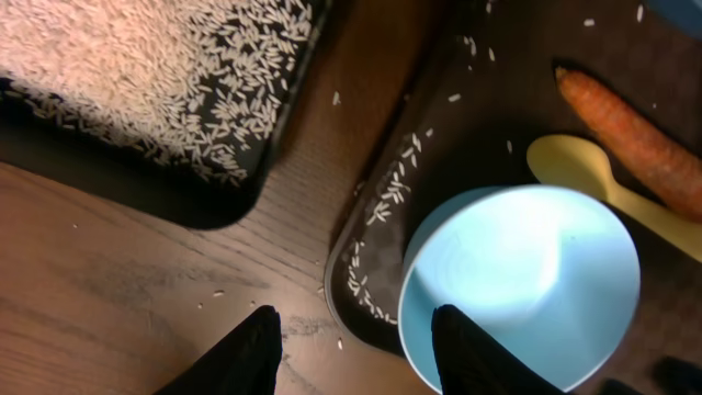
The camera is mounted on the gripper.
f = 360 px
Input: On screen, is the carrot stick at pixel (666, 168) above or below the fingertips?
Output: The carrot stick at pixel (666, 168) appears above the fingertips in the picture.
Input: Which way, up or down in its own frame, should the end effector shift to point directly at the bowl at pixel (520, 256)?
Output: In gripper coordinates, pointing straight at the bowl at pixel (520, 256) requires the gripper to move down.
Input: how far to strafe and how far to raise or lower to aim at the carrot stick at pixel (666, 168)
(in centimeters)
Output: In the wrist camera view, aligning the jaws with the carrot stick takes a move of 16.1 cm to the right and 0.6 cm up.
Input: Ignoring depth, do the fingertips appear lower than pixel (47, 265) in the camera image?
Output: Yes.
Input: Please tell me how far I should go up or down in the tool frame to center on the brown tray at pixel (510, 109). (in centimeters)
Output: Looking through the wrist camera, the vertical separation between the gripper's forward line and the brown tray at pixel (510, 109) is 3.2 cm up.
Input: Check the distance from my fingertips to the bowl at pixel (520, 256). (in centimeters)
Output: The separation between the fingertips and the bowl at pixel (520, 256) measures 15.3 cm.
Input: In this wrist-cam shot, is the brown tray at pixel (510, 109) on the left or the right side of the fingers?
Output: To grasp the brown tray at pixel (510, 109), the jaws have to slide right.
